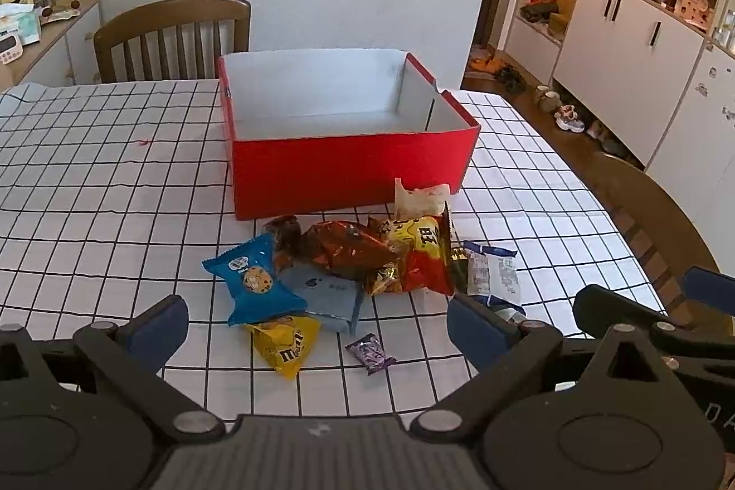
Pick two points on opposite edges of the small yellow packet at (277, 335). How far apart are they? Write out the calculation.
Actual size ≈ 5.0 cm
Edges: (255, 323), (308, 352)
Apparent size = √((308 − 255)² + (352 − 323)²) = 60 px
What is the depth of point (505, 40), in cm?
286.7
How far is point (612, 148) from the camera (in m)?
2.04
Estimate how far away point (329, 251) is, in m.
0.35
